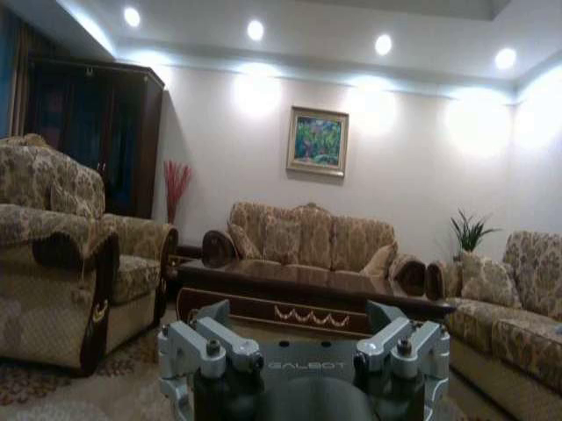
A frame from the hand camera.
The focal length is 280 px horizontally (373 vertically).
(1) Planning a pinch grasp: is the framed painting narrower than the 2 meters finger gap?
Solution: yep
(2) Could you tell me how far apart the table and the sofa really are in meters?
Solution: 1.72 meters
